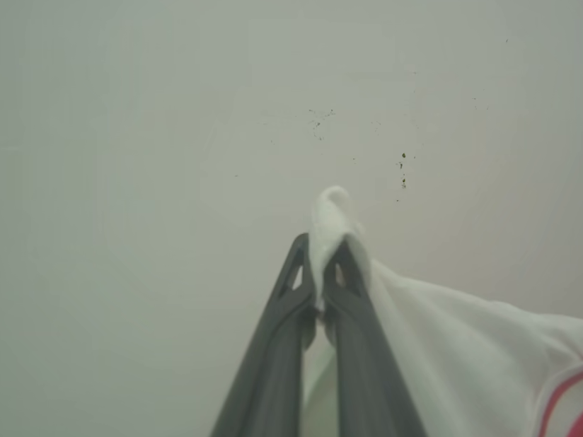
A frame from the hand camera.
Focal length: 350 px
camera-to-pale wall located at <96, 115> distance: 16 inches.
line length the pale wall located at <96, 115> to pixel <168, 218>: 6 inches.
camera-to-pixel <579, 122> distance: 17 inches.
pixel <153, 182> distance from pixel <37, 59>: 8 inches.
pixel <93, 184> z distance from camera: 15 inches.
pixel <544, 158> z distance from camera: 17 inches.
